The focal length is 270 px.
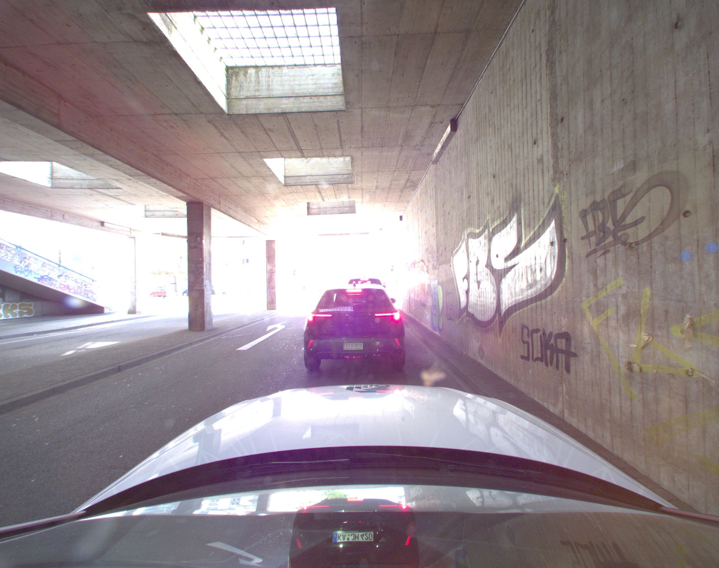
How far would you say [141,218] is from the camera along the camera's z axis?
505 inches

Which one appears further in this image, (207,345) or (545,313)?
(207,345)

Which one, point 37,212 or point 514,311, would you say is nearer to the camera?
point 514,311

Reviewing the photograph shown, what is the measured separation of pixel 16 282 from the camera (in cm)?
1223

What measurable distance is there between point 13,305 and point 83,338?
9.29m

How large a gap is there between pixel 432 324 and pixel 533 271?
16.4 feet

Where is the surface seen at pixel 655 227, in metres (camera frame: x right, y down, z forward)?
(2.05, -0.38, 1.89)

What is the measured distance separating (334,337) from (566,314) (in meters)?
3.06

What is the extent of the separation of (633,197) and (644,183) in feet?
0.36

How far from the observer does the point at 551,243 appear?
2.91m

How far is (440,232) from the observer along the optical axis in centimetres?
704

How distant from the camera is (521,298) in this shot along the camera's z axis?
11.5 ft

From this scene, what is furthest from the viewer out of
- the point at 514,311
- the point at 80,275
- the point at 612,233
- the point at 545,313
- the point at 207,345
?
the point at 80,275

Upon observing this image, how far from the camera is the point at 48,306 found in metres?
14.4

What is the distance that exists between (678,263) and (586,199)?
37.4 inches

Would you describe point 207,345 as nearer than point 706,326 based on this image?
No

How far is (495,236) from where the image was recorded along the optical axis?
4098 mm

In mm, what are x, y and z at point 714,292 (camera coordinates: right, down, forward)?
(2049, 57, 1577)

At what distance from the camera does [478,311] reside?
479cm

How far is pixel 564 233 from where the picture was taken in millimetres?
2723

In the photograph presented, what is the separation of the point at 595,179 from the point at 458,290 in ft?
11.7

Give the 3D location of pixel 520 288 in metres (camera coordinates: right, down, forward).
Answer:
(2.04, 0.08, 3.50)

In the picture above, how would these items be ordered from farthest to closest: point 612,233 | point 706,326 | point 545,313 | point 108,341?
1. point 108,341
2. point 545,313
3. point 612,233
4. point 706,326
